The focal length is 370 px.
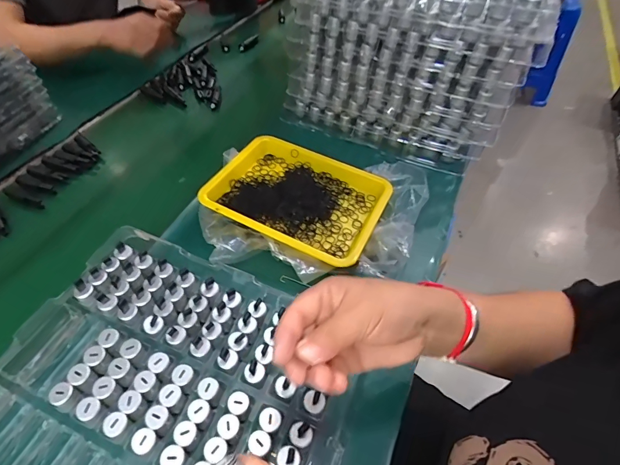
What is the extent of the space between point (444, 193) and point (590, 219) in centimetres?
123.2

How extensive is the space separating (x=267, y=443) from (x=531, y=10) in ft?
1.74

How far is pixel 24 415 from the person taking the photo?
12.86 inches

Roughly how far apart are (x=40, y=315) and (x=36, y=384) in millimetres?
74

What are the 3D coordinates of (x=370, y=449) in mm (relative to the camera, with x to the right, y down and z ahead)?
(57, 206, 354)

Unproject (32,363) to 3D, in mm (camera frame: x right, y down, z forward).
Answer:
(-285, 135, 358)

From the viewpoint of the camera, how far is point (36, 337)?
37.2 centimetres

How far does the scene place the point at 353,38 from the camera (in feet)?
1.78

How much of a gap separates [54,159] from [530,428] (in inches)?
28.21

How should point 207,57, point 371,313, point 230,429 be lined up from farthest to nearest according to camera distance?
point 207,57 → point 230,429 → point 371,313

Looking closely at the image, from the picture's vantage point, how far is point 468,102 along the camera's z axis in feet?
1.73

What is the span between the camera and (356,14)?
514 millimetres

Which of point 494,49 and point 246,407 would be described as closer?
point 246,407

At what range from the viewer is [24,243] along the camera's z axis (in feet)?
1.65

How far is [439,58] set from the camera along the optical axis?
513 mm

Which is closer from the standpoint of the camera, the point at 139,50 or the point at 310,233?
the point at 310,233

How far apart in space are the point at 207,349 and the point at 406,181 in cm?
34.1

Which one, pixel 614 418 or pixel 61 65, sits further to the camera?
pixel 61 65

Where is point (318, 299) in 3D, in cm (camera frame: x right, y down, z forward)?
(0.6, 4.8, 26.4)

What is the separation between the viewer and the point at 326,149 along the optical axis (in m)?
0.66

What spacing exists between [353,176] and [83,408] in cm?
41.5

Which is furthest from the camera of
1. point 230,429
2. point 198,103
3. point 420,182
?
point 198,103

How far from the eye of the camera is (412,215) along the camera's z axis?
49.4 centimetres
